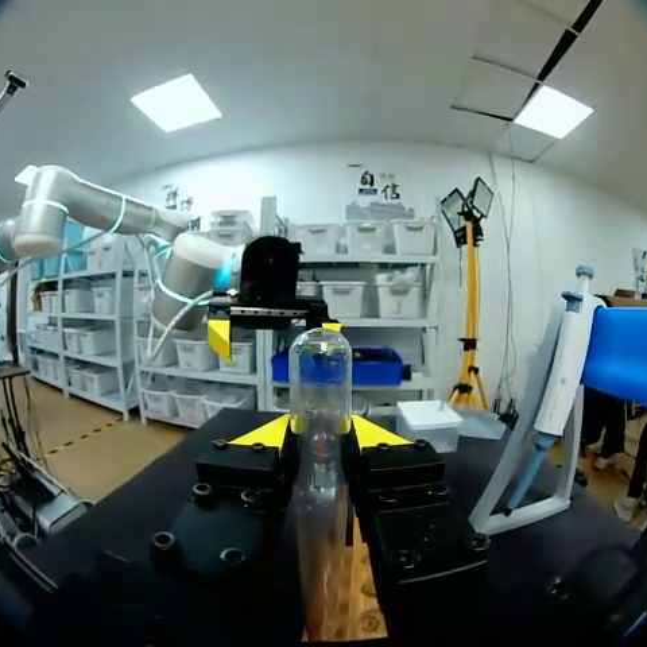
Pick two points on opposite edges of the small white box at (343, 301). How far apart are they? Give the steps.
Physical size: about 23.7 cm
Edges: (343, 281), (343, 317)
Apparent size = 317 - 281 = 36 px
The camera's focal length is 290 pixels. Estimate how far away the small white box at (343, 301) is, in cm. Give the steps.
Distance from the camera = focal length * physical size / apparent size = 290 * 23.7 / 36 = 190.9 cm
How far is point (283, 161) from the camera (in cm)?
239.5
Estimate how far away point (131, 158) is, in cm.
223.4
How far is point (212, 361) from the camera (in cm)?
208.4
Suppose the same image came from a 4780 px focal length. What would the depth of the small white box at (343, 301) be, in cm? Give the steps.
Distance from the camera = focal length * physical size / apparent size = 4780 * 23.7 / 36 = 3146.8 cm
